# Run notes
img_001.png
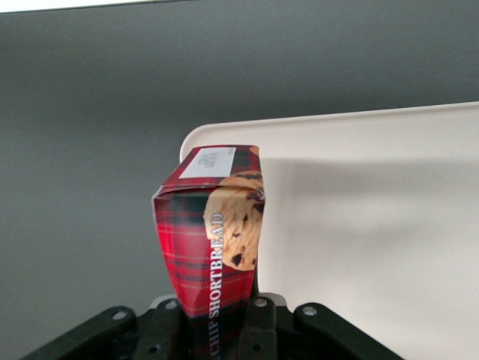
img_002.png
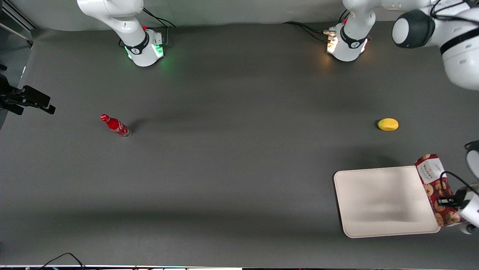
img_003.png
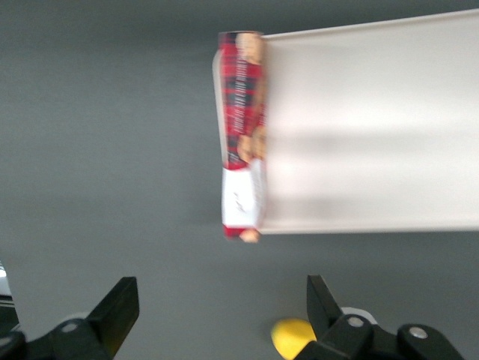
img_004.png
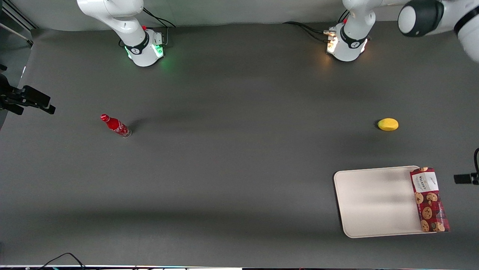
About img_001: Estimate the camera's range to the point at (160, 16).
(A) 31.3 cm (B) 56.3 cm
A

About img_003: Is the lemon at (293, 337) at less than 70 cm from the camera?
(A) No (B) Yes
B

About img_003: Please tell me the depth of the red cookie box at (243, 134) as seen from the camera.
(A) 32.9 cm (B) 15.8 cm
A

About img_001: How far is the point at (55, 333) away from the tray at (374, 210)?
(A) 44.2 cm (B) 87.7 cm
A

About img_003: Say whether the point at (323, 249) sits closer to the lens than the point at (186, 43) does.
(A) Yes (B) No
B

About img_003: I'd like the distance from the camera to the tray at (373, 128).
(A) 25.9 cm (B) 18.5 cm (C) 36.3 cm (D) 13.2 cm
C

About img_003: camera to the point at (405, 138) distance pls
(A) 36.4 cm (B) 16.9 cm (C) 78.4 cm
A

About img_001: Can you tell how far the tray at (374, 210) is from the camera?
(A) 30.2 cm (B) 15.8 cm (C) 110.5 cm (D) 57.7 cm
A

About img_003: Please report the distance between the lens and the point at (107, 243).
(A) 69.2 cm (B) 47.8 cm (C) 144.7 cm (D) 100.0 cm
B

